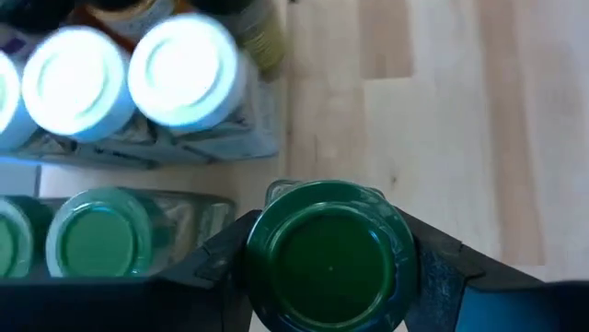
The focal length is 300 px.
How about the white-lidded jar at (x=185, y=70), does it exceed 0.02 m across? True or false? True
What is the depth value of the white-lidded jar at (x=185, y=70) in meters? Approx. 0.113 m
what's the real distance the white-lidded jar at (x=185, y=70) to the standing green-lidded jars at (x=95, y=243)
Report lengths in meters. Approx. 0.070 m
